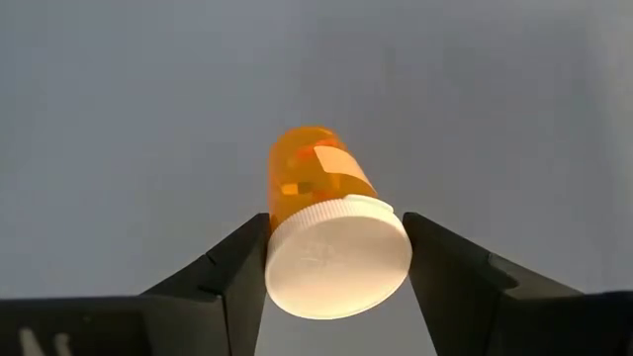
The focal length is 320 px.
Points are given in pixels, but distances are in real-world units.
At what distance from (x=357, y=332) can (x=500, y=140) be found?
15.6 centimetres

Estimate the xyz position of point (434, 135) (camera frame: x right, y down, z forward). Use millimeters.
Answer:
(78, -27, 210)

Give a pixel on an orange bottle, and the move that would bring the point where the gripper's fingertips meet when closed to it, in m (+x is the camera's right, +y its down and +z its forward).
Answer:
[316, 183], offset (-0.010, -0.017, -0.008)

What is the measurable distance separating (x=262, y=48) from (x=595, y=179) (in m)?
0.243

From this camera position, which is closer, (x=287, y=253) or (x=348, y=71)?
(x=287, y=253)

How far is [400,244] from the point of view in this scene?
9.4 centimetres

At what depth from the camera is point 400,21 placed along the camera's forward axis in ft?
0.692

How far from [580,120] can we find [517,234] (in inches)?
3.67

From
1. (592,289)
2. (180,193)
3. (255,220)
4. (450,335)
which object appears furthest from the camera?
(592,289)

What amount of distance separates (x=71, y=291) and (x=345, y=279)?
6.81 inches

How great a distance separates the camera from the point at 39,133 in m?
0.183

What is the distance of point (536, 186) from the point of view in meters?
0.217

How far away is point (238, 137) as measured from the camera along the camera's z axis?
196mm

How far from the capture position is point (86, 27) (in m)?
0.189

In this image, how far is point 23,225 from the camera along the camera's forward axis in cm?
18.0

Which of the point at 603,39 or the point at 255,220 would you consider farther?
the point at 603,39

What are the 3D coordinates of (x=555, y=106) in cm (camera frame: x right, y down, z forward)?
(16.7, -4.9, 22.1)

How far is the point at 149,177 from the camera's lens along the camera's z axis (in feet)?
0.620
